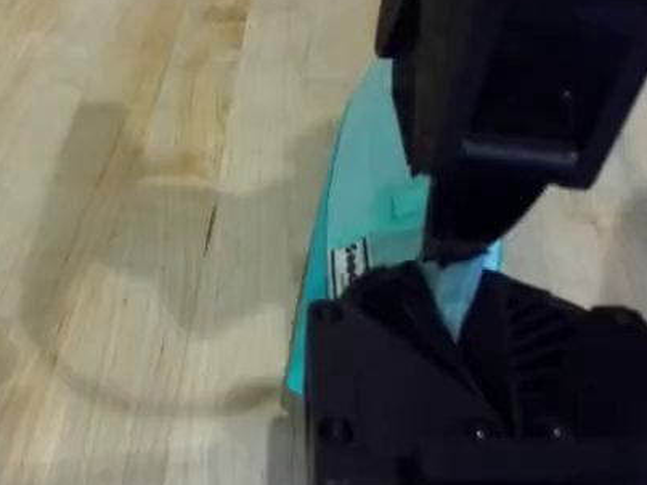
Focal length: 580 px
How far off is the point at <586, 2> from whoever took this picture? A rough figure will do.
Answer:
4 in.
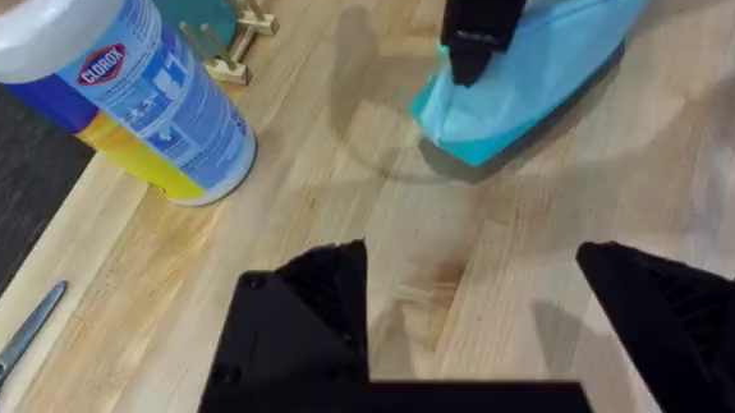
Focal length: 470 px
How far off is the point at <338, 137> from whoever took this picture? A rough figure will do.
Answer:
17 in.
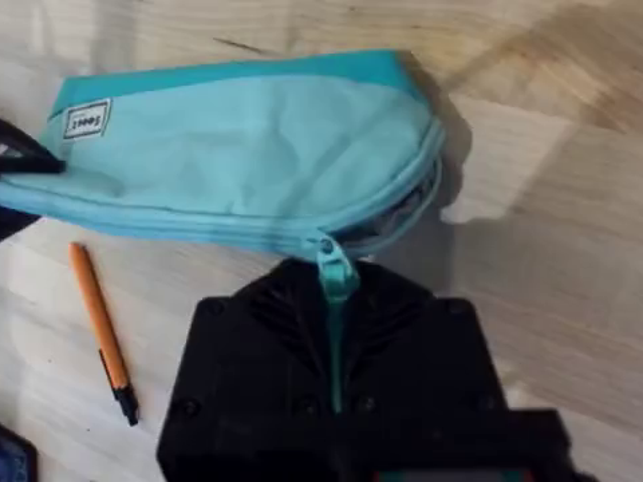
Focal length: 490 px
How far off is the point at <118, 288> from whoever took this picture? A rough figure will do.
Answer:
14 in.
